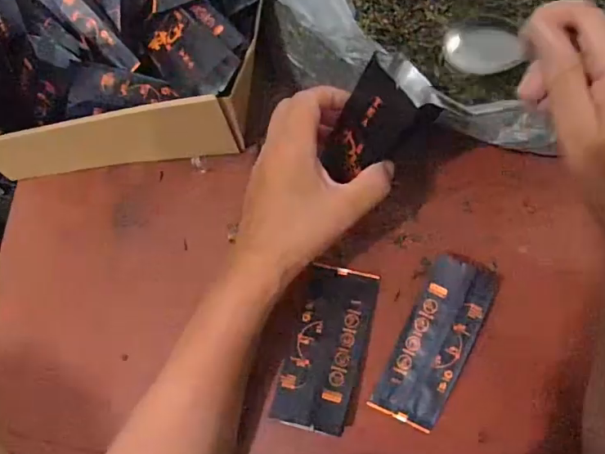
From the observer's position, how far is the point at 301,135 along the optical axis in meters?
0.34

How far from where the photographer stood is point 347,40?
0.38 meters

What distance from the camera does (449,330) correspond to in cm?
37.0

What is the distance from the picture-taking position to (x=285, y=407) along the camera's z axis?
0.35 meters

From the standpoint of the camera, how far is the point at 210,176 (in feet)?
1.51

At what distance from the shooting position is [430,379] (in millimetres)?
364

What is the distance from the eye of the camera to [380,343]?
38.3 cm

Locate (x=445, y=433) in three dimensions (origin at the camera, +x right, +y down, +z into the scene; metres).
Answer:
(0.111, 0.156, 0.353)

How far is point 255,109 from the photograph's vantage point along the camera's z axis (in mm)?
476

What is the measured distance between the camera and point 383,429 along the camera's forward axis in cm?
36.0

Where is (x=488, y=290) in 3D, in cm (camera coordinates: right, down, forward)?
(15.0, 4.7, 38.3)

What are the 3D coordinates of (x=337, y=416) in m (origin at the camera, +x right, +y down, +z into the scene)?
(0.027, 0.138, 0.351)
